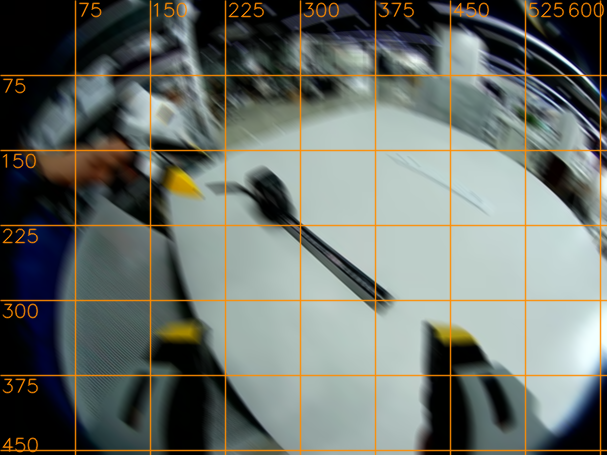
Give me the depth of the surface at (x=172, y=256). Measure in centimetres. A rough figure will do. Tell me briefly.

The distance between the lens and the surface at (x=172, y=256) is 35 centimeters.

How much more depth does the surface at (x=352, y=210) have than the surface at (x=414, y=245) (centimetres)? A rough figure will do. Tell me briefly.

In this image, the surface at (x=352, y=210) is behind the surface at (x=414, y=245) by roughly 7 centimeters.

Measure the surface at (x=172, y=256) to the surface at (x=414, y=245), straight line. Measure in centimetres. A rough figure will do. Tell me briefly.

The 3D distance between the surface at (x=172, y=256) and the surface at (x=414, y=245) comes to 47 centimeters.

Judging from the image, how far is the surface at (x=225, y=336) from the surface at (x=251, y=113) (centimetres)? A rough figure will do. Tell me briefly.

Going straight from the surface at (x=225, y=336) to the surface at (x=251, y=113) covers 479 centimeters.

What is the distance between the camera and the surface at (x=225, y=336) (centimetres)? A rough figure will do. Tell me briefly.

From the viewpoint of this photo, the surface at (x=225, y=336) is 23 centimeters away.

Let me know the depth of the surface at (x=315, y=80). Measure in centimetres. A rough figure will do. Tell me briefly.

The surface at (x=315, y=80) appears at a camera distance of 389 centimeters.

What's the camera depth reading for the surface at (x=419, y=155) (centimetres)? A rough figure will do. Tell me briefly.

Along the camera's viewing axis, the surface at (x=419, y=155) is 50 centimeters out.

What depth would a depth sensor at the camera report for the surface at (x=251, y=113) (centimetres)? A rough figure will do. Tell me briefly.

The surface at (x=251, y=113) appears at a camera distance of 387 centimeters.

